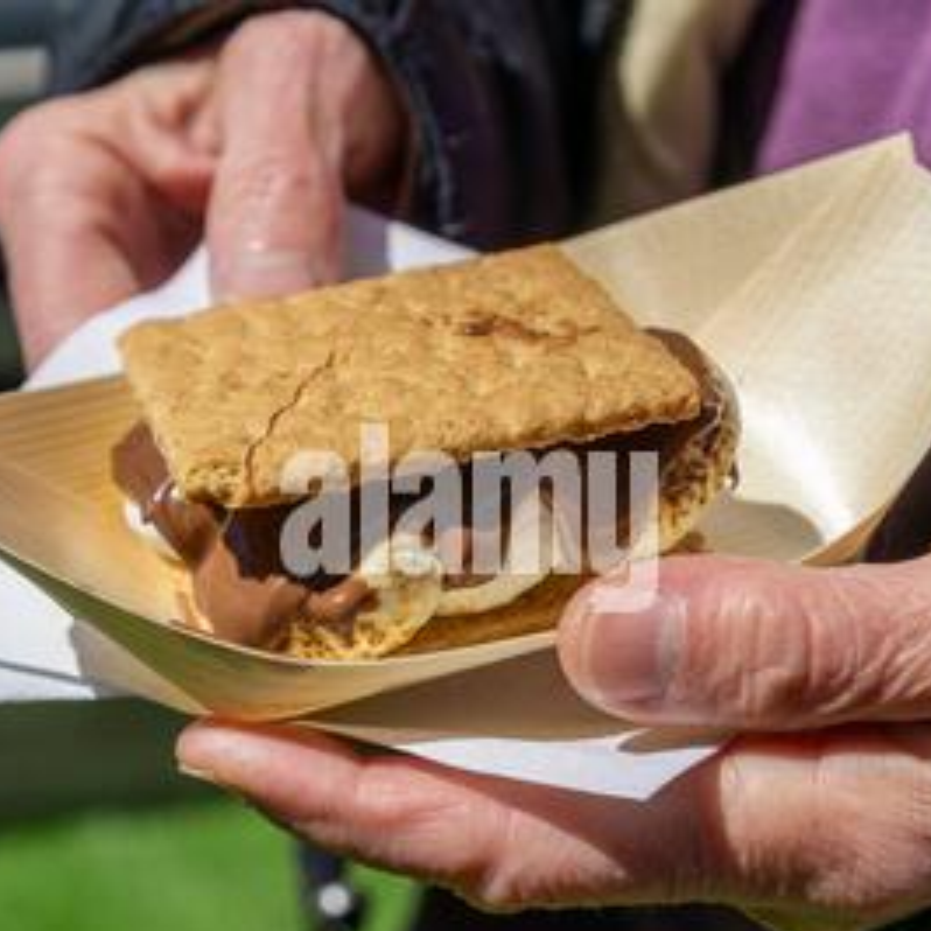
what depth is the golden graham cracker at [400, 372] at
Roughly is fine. 396 millimetres
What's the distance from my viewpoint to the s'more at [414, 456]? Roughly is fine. 384 millimetres
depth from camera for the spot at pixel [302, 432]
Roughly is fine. 386 millimetres
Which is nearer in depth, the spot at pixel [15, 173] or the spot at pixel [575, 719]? the spot at pixel [575, 719]
